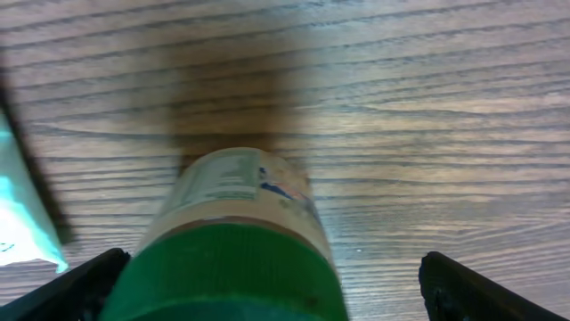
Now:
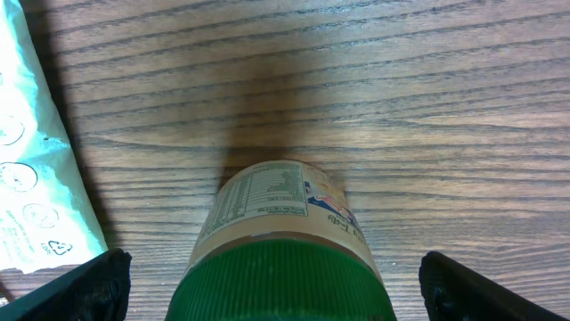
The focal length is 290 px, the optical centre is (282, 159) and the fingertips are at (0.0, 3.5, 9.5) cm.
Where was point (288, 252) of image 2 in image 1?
[228, 237]
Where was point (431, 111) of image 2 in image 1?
[391, 97]
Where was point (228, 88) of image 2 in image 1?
[183, 73]
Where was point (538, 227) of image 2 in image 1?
[495, 211]
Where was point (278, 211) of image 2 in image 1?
[226, 196]
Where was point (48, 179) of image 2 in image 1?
out of view
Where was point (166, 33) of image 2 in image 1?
[113, 13]
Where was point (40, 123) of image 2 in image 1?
out of view
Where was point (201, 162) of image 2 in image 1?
[159, 151]
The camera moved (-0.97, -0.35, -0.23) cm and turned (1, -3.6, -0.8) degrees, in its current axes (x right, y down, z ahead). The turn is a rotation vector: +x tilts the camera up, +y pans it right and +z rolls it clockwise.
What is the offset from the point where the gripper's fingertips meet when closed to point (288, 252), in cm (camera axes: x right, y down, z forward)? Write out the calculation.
In image 1: (228, 237)
Lens distortion: small
With the camera's turn undone = (228, 237) rotated by (-1, 3.6, 0.8) degrees = (245, 241)
Disparity in x = 245 - 288 = -43 px
Pixels from centre = 245 - 282 = -37 px
Depth = (focal length · move right - pixels from centre · move ahead) / disparity = (290 · (-0.97) - (-37) · (-0.23)) / (-43) = (-281.3 - 8.51) / (-43) = -289.81 / (-43) = 6.7 cm
Right of the camera = (x - centre x) · depth / focal length = (288 - 282) · 6.7 / 290 = 0.1 cm
Down from the camera = (y - centre y) · depth / focal length = (252 - 159) · 6.7 / 290 = 2.1 cm
Offset = (right, down, depth) - fingertips = (0.1, 2.1, 6.7) - (0.0, 3.5, 9.5) = (0.1, -1.4, -2.8) cm
Between the fingers? no
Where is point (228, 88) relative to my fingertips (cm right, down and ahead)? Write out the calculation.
In image 1: (183, 73)
Lens distortion: small
With the camera's turn undone = (183, 73) rotated by (-1, 3.6, 0.8) degrees = (205, 79)
Disparity in x = 205 - 228 = -23 px
Pixels from centre = 205 - 282 = -77 px
Depth = (focal length · move right - pixels from centre · move ahead) / disparity = (290 · (-0.97) - (-77) · (-0.23)) / (-23) = (-281.3 - 17.71) / (-23) = -299.01 / (-23) = 13.0 cm
Right of the camera = (x - centre x) · depth / focal length = (228 - 282) · 13.0 / 290 = -2.4 cm
Down from the camera = (y - centre y) · depth / focal length = (88 - 159) · 13.0 / 290 = -3.2 cm
Offset = (right, down, depth) - fingertips = (-2.4, -3.2, 13.0) - (0.0, 3.5, 9.5) = (-2.4, -6.7, 3.5) cm
Between the fingers? no
